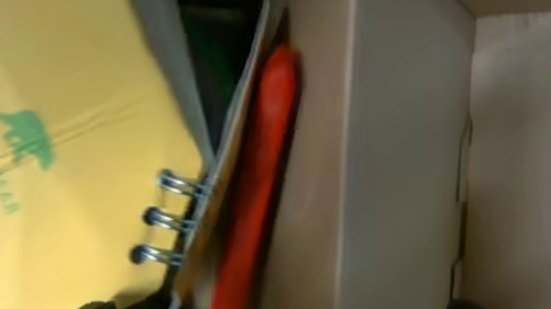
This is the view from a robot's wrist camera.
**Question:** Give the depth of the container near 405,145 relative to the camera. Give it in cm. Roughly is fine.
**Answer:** 15 centimeters.

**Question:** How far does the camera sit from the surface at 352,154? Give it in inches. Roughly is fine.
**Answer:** 5 inches.

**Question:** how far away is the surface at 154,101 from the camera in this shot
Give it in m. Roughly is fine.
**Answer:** 0.11 meters.

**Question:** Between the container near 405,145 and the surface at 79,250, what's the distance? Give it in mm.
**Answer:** 96 millimeters.

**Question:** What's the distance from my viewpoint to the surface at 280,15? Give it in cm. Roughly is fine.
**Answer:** 15 centimeters.

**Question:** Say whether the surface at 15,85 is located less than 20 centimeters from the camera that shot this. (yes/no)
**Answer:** Yes.

